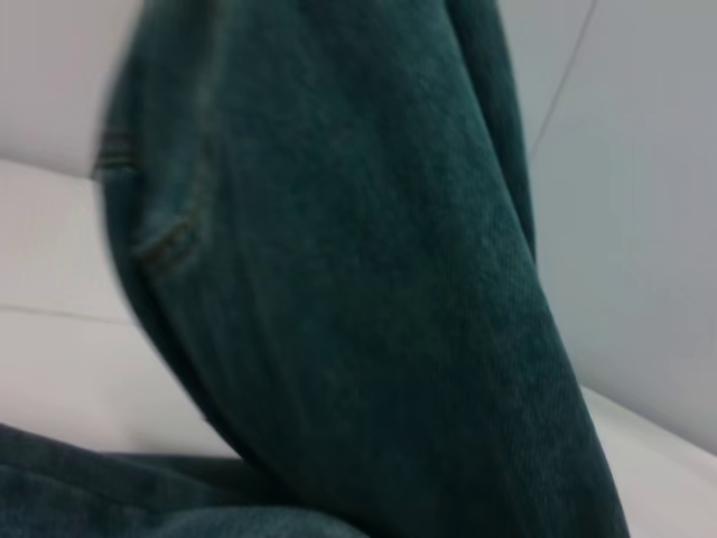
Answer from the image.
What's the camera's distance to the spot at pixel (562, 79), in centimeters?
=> Estimated at 85.6 cm.
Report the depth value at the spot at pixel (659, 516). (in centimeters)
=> That's 45.1 cm.
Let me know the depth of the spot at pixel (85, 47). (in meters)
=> The depth is 0.824 m.
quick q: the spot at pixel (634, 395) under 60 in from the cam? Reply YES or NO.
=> YES
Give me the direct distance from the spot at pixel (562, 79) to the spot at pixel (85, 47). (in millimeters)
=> They're about 582 mm apart.
